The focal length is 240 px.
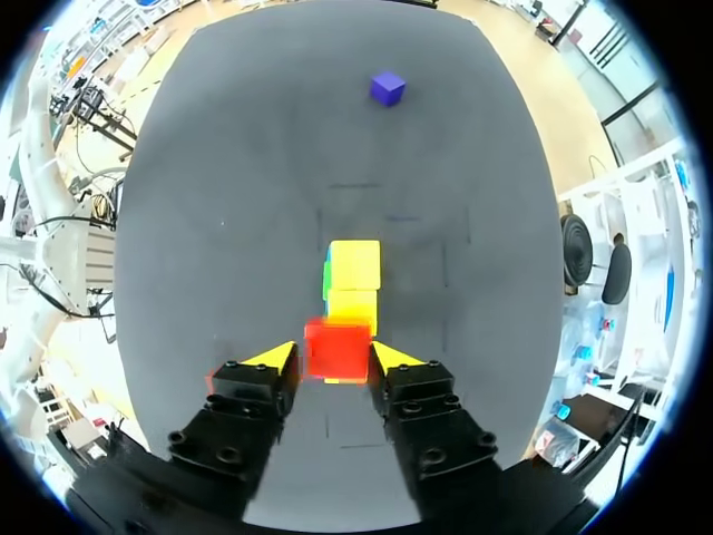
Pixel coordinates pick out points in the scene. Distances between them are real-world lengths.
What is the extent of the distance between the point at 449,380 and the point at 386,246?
0.571 ft

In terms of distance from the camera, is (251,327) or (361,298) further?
(251,327)

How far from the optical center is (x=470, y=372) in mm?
219

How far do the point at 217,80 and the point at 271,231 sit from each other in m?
0.288

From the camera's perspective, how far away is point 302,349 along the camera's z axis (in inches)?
8.93

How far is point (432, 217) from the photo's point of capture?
0.233 meters

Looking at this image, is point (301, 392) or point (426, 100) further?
point (426, 100)

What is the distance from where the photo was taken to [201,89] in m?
0.256

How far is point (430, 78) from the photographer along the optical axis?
24.6cm

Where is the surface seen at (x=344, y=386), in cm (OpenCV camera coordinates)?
(0.3, 13.2, 22.3)

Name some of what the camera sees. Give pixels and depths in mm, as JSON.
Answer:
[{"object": "yellow cubes", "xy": [354, 268], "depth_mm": 143}, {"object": "red cube", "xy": [337, 346], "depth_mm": 104}]

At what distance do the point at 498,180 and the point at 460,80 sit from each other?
17.4 cm

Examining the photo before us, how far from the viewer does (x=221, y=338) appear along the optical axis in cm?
23.0

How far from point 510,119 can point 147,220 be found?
548mm

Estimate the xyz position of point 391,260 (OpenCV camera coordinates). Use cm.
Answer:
(4.9, 0.0, 23.1)

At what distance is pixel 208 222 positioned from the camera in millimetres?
239

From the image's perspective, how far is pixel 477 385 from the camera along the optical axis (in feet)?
0.713
